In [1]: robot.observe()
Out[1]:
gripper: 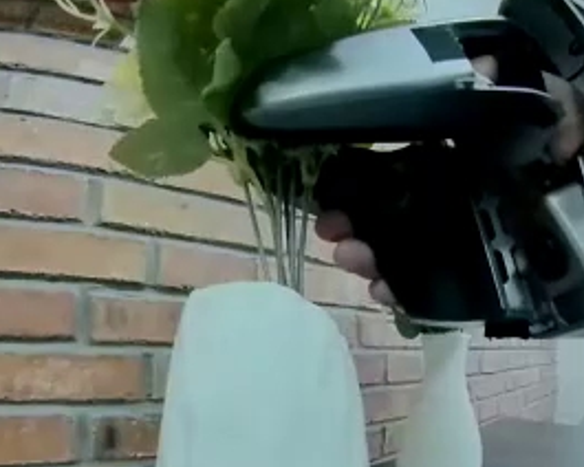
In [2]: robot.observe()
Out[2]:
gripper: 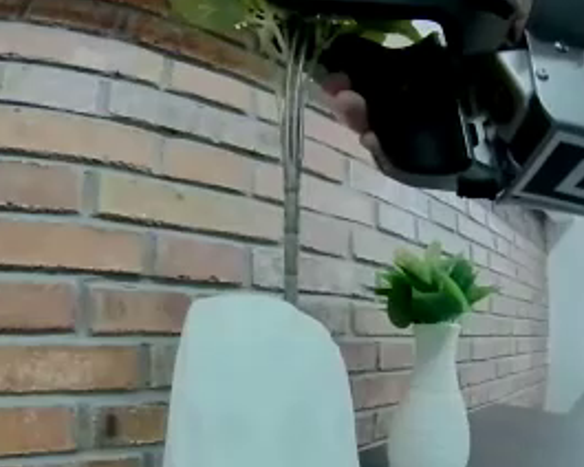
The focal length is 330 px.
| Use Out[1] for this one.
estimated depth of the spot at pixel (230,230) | 0.400 metres |
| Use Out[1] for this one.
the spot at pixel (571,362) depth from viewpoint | 1.084 metres |
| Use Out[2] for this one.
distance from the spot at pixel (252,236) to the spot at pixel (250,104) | 0.190 metres |
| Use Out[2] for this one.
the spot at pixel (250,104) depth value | 0.469 metres |
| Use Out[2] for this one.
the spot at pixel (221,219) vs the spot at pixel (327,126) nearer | the spot at pixel (221,219) |
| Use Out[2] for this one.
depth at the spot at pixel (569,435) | 0.469 metres |
